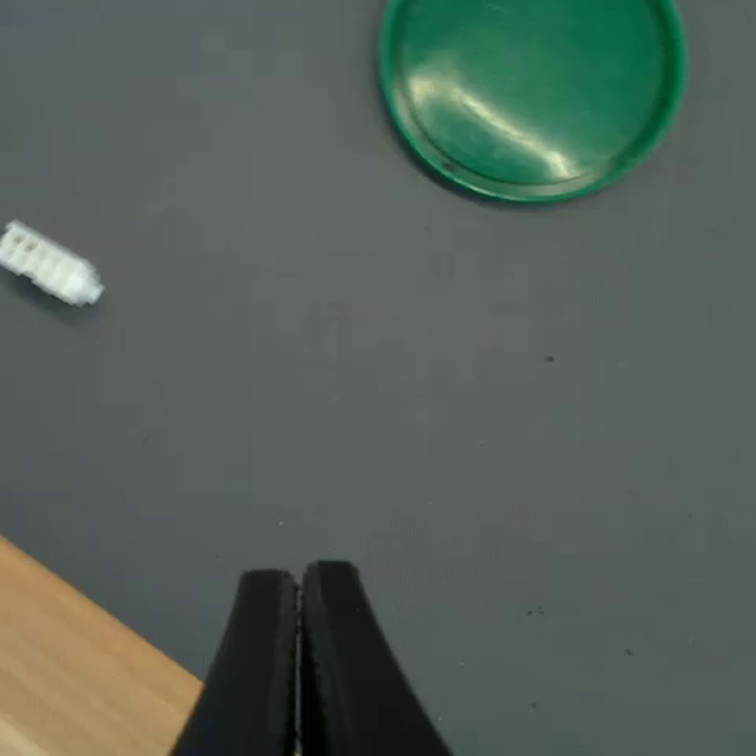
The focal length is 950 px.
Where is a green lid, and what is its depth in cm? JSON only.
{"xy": [531, 88], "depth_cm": 28.8}
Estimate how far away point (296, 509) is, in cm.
28.4
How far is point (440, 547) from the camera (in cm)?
28.1
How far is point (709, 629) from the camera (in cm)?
27.5
